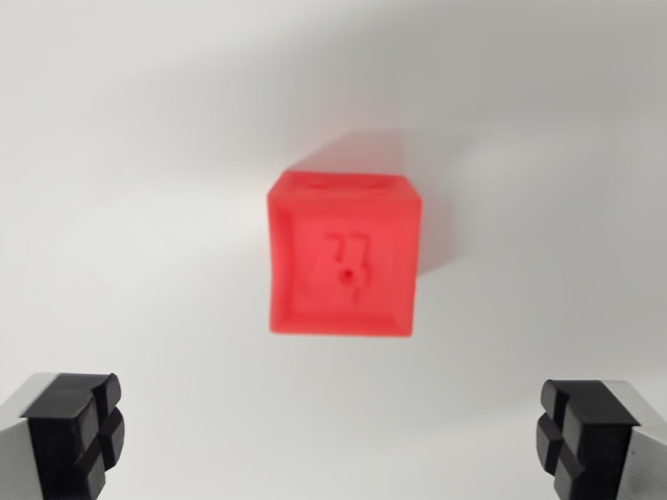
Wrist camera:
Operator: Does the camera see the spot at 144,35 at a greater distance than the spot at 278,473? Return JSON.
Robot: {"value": false}
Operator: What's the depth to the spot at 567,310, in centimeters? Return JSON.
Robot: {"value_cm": 24.7}
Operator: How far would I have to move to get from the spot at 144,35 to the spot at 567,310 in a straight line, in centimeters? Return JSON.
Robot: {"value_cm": 22.0}
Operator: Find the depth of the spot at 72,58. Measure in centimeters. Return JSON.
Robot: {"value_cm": 21.8}
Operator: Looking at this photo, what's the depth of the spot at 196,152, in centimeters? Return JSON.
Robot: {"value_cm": 22.9}
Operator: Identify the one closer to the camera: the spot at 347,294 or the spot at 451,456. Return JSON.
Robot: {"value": "spot at 347,294"}
